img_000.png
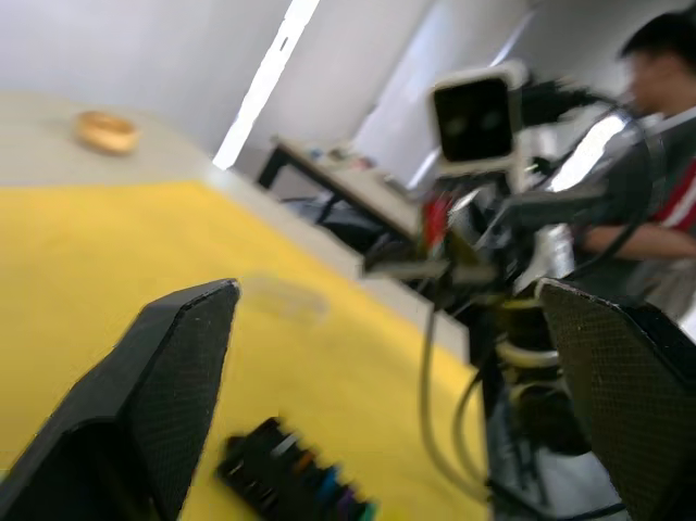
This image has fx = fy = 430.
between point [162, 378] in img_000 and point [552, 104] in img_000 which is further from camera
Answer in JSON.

{"value": "point [552, 104] in img_000"}

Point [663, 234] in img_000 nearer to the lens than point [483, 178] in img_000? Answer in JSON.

{"value": false}

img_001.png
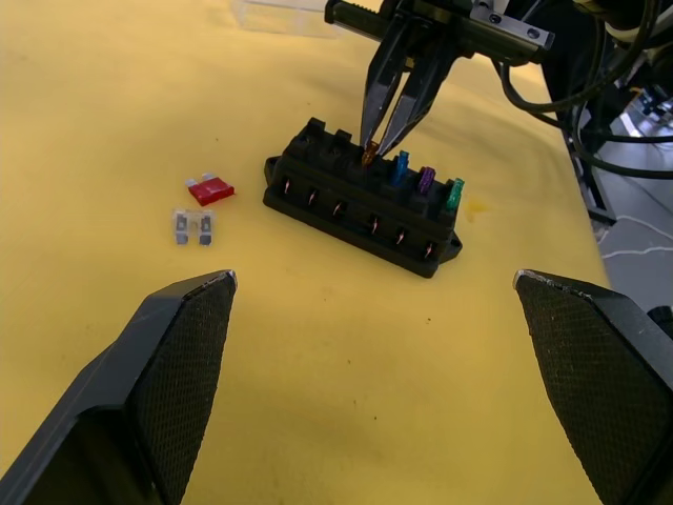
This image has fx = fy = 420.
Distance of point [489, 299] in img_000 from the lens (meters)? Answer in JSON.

{"value_m": 0.233}

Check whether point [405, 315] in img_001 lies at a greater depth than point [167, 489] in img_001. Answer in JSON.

{"value": true}

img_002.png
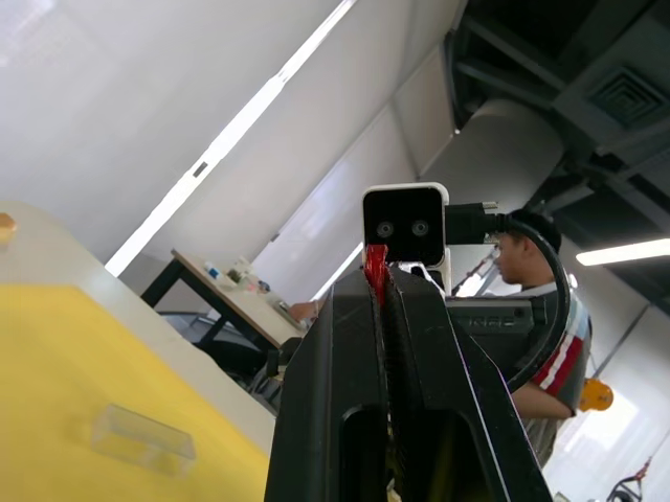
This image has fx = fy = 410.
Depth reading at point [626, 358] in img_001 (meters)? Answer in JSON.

{"value_m": 0.064}

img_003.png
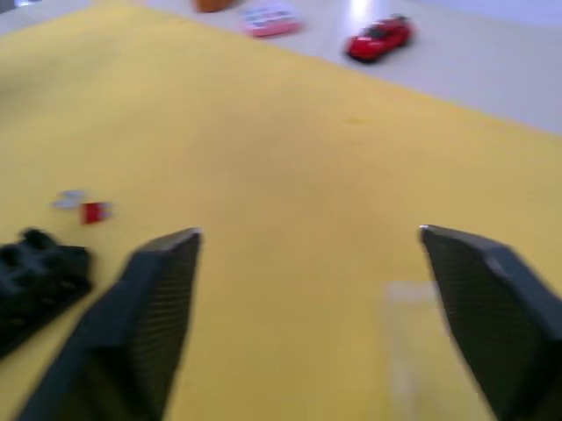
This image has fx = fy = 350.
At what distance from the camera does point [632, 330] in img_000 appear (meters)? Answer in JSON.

{"value_m": 0.071}

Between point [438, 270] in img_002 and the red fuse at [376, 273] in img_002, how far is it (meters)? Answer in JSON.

{"value_m": 0.126}

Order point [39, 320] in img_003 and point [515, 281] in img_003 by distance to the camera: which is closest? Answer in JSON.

{"value": "point [515, 281] in img_003"}

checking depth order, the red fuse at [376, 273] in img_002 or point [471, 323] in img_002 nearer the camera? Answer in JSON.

{"value": "red fuse at [376, 273] in img_002"}

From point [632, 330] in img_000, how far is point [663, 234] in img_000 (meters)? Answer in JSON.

{"value_m": 1.055}

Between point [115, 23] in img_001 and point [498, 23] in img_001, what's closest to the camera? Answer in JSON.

{"value": "point [498, 23] in img_001"}

